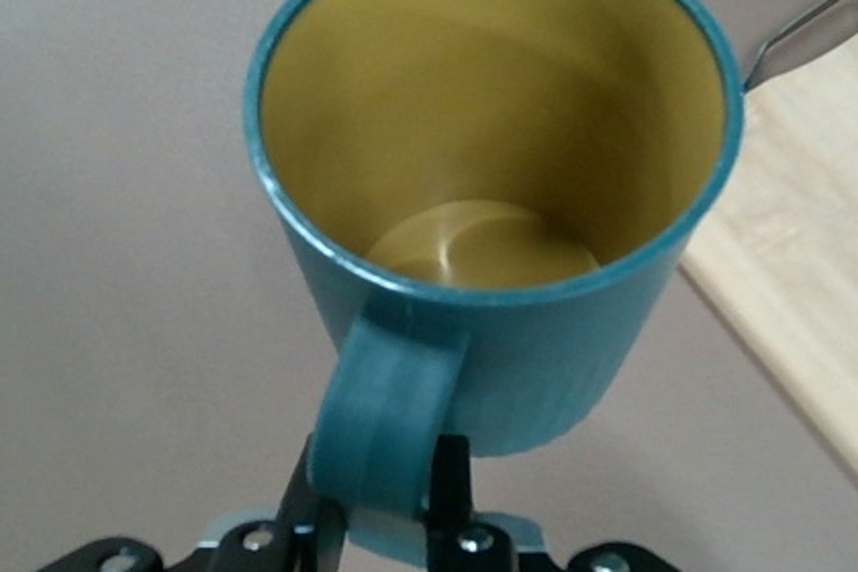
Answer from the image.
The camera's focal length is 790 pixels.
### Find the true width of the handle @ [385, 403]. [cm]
Around 1.8 cm

